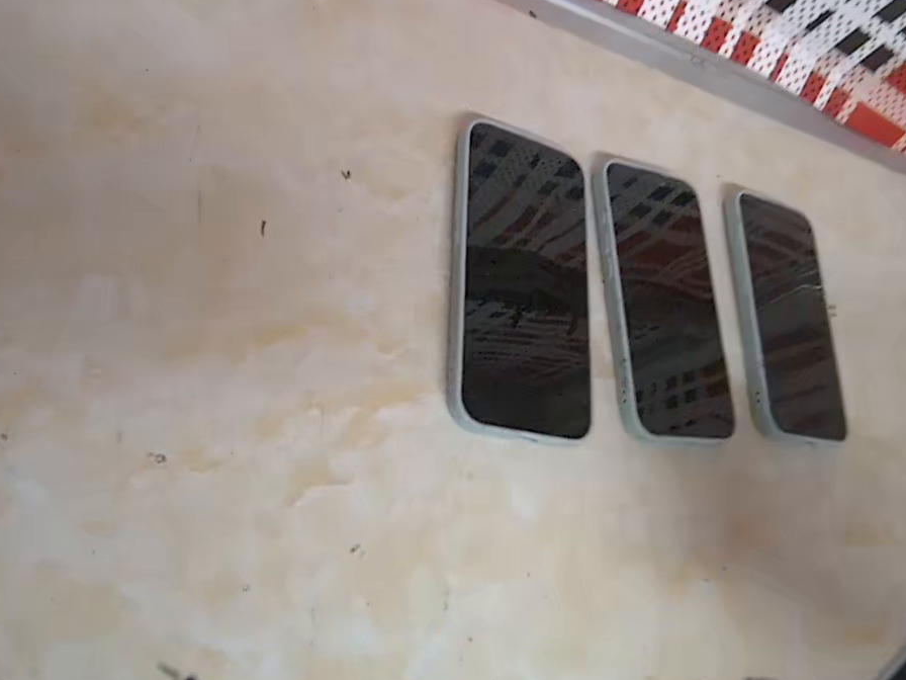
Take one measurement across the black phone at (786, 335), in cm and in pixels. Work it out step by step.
Physical size ≈ 14.3 cm
Opposite edges: (765, 201), (802, 437)
Size in pixels = sqrt((802 - 765)^2 + (437 - 201)^2) = 239 px
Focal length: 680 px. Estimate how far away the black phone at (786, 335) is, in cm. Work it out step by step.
Depth = focal length * physical size / size in pixels = 680 * 14.3 / 239 = 40.7 cm
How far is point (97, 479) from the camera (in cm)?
22.4
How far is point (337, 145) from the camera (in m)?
0.311
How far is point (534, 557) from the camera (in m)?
0.297
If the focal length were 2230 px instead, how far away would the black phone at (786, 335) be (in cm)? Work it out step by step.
Depth = focal length * physical size / size in pixels = 2230 * 14.3 / 239 = 133.4 cm
